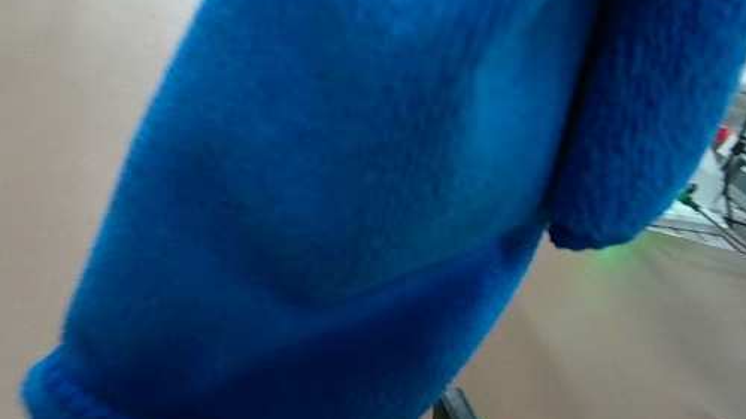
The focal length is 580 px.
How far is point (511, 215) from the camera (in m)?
0.095
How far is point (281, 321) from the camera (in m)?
0.098
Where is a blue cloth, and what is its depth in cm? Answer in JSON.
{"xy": [466, 43], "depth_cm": 7.4}
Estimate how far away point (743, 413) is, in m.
0.495
